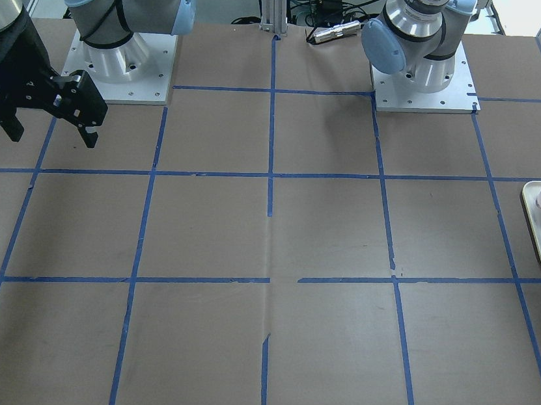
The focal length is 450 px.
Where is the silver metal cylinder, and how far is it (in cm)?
(345, 28), 118.3 cm
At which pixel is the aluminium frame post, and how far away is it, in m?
(274, 19), 1.160 m
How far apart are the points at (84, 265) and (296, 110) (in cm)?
56.4
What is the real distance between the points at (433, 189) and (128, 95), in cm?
72.2
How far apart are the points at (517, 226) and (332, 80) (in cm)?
54.0
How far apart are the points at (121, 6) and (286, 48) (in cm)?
41.1
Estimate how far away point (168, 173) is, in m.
0.959
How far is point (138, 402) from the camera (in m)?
0.738
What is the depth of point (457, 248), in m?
0.905
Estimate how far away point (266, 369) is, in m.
0.770
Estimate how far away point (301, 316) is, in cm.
82.5
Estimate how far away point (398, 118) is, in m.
1.071
